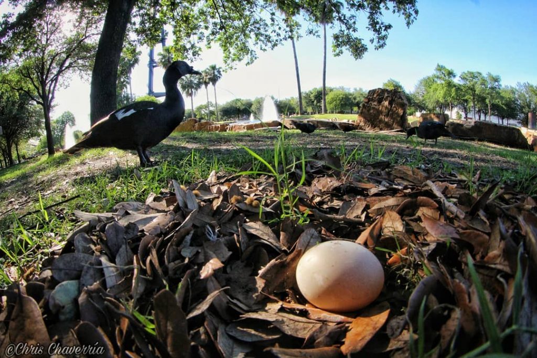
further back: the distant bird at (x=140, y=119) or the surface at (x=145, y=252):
The distant bird at (x=140, y=119)
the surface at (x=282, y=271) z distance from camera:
67.1 centimeters
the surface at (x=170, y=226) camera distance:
76.8 centimeters
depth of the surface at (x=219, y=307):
62.5 centimeters
